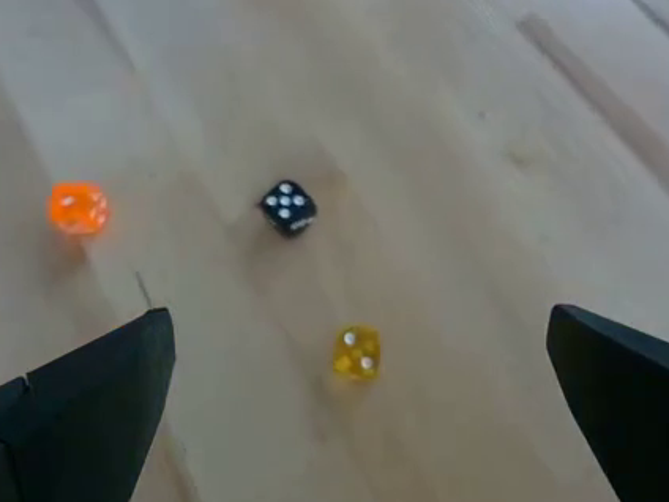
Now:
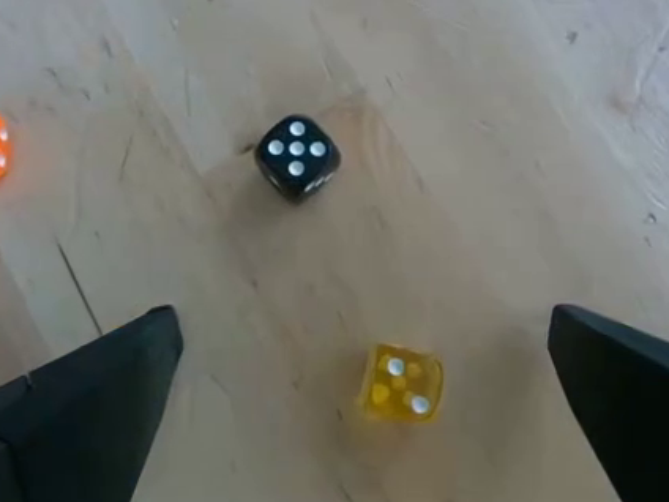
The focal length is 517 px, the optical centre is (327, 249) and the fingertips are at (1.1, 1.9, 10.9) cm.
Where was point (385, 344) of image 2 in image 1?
[347, 327]
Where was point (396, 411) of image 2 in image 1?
[354, 372]
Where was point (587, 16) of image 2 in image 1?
[493, 101]
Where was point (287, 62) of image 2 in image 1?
[283, 145]
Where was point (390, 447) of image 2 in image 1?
[354, 400]
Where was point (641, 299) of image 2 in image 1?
[538, 293]
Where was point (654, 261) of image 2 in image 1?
[547, 268]
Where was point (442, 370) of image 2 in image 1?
[379, 336]
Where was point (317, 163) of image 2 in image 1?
[299, 210]
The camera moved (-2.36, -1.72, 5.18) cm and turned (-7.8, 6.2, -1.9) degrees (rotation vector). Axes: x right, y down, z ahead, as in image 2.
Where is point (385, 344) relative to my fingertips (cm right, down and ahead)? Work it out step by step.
Same point in image 1: (347, 327)
Lens distortion: small
Corrected for the turn = (347, 327) rotated by (7.8, -6.2, 1.9) degrees = (290, 256)
Disparity in x = 290 - 385 = -95 px
Pixels from centre = 290 - 327 = -37 px
Depth = (focal length * move right - pixels from centre * move ahead) / disparity = (517 * (-2.36) - (-37) * 5.18) / (-95) = (-1220.12 - (-191.66)) / (-95) = -1028.46 / (-95) = 10.8 cm
Right of the camera = (x - centre x) * depth / focal length = (385 - 327) * 10.8 / 517 = 1.2 cm
Down from the camera = (y - centre y) * depth / focal length = (344 - 249) * 10.8 / 517 = 2.0 cm
From the fingertips = (right, down, depth) - fingertips = (1.2, 2.0, 10.8) - (1.1, 1.9, 10.9) = (0.1, 0.1, -0.1) cm
Between the fingers? yes
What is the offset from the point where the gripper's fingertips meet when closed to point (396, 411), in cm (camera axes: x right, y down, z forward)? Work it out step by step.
Same point in image 1: (354, 372)
Lens distortion: small
Corrected for the turn = (354, 372) rotated by (7.8, -6.2, 1.9) degrees = (295, 299)
Disparity in y = 299 - 411 = -112 px
Pixels from centre = 299 - 249 = 50 px
Depth = (focal length * move down - pixels from centre * move ahead) / disparity = (517 * (-1.72) - 50 * 5.18) / (-112) = (-889.24 - 259) / (-112) = -1148.24 / (-112) = 10.3 cm
Right of the camera = (x - centre x) * depth / focal length = (396 - 327) * 10.3 / 517 = 1.4 cm
Down from the camera = (y - centre y) * depth / focal length = (411 - 249) * 10.3 / 517 = 3.2 cm
From the fingertips = (right, down, depth) - fingertips = (1.4, 3.2, 10.3) - (1.1, 1.9, 10.9) = (0.3, 1.3, -0.6) cm
Between the fingers? maybe
